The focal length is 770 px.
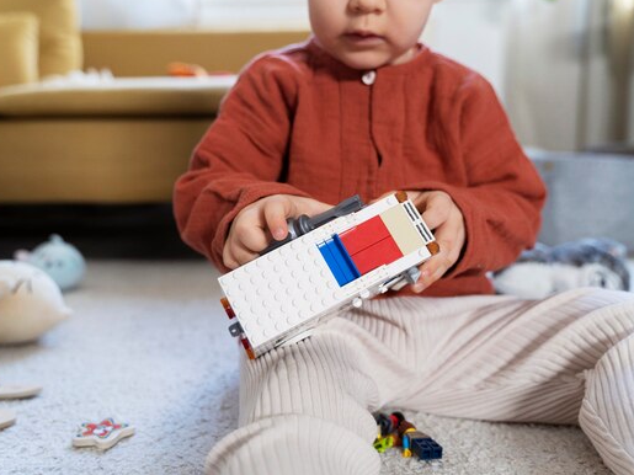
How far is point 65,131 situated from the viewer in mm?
1580

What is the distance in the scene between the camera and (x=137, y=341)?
0.97m

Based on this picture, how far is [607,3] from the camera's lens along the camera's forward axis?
8.50ft

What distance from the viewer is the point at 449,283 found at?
2.55 feet

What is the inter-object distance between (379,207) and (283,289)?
93 mm

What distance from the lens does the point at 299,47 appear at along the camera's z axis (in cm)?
83

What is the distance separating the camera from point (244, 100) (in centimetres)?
80

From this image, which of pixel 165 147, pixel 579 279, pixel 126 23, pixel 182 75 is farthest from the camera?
pixel 126 23

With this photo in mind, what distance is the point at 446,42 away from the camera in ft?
8.70

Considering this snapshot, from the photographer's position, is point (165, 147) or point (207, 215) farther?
point (165, 147)

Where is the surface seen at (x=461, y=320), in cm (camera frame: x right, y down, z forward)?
(14, 8, 74)

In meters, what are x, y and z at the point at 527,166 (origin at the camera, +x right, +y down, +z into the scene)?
(0.22, -0.07, 0.80)

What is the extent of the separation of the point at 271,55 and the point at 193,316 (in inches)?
17.5

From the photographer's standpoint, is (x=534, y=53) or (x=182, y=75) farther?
(x=534, y=53)

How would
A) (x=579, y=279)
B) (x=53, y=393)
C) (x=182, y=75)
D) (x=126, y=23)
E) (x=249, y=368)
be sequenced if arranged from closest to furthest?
1. (x=249, y=368)
2. (x=53, y=393)
3. (x=579, y=279)
4. (x=182, y=75)
5. (x=126, y=23)

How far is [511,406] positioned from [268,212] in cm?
29

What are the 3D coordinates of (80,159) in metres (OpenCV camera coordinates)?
(-0.49, -0.16, 1.58)

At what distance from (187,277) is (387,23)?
847 millimetres

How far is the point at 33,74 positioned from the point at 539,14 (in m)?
1.66

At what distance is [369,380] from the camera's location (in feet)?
2.12

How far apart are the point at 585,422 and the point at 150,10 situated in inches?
85.3

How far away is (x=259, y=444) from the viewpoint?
46 centimetres

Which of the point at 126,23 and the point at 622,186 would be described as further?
the point at 126,23
